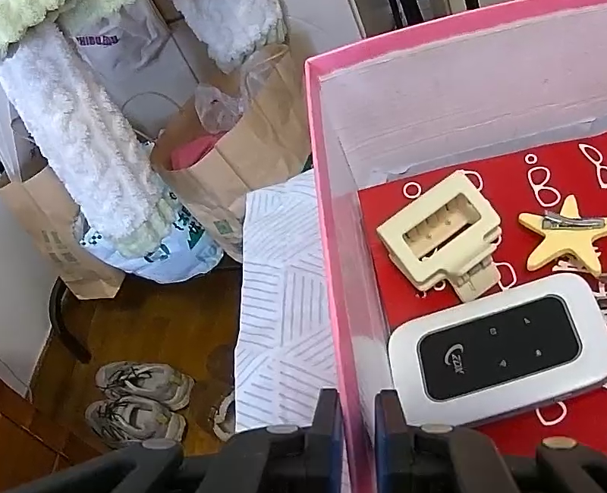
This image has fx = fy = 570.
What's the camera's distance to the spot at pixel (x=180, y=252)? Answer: 107.2 cm.
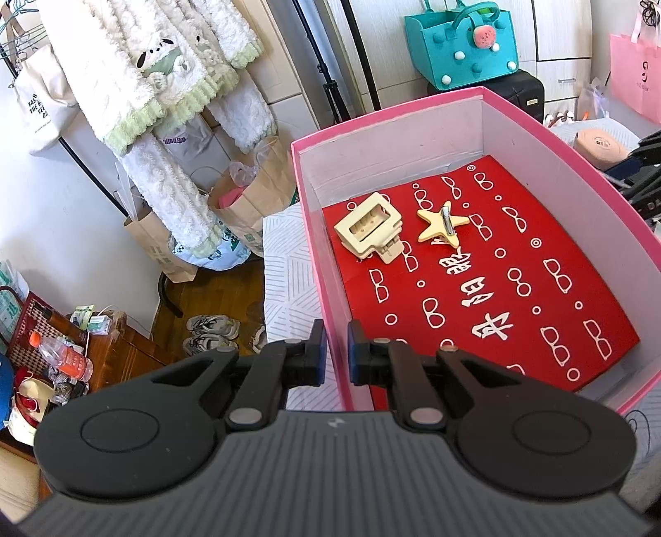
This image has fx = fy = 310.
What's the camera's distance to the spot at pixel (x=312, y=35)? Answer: 93.7 cm.
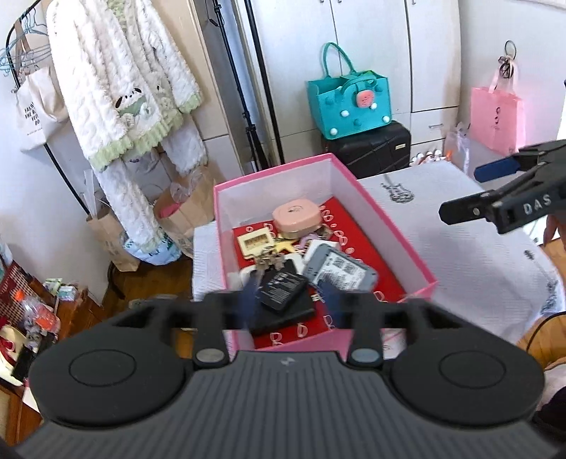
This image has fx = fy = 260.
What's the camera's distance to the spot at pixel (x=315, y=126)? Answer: 111.0 cm.
